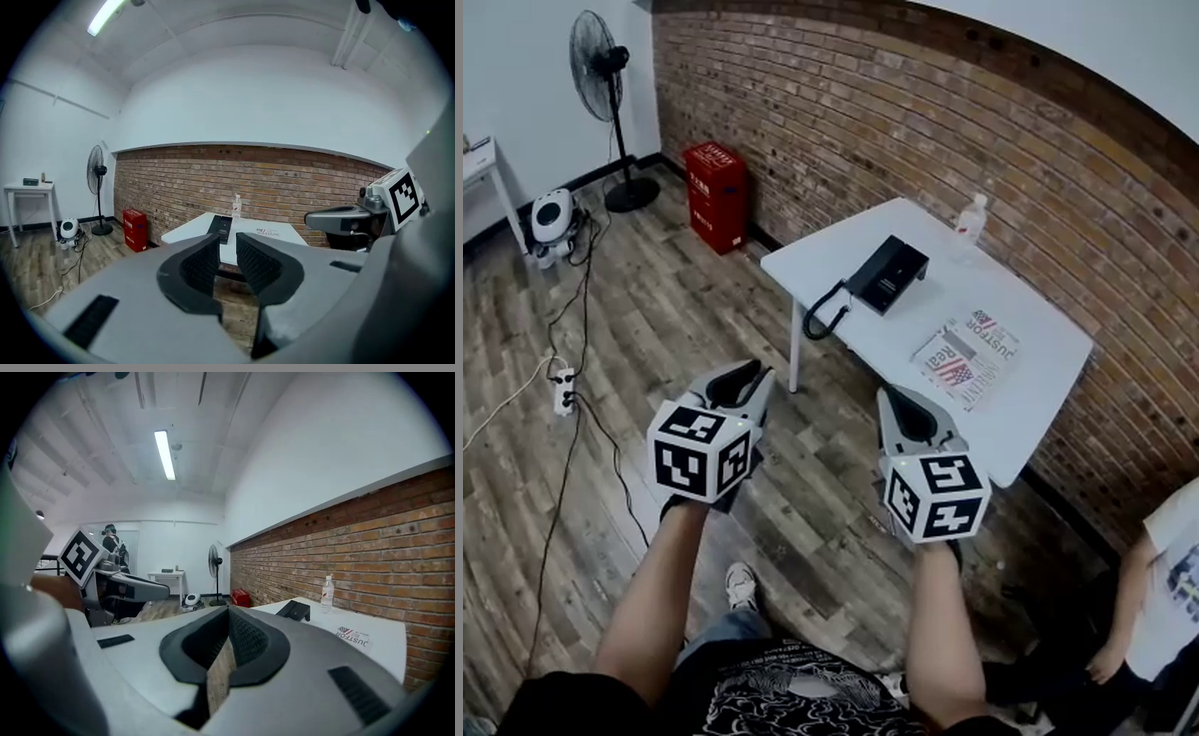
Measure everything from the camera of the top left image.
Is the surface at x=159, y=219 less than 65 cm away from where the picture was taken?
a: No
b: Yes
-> a
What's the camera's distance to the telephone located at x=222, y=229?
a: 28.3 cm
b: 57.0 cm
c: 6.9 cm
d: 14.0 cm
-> b
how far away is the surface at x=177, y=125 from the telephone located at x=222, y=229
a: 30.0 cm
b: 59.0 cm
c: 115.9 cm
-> c
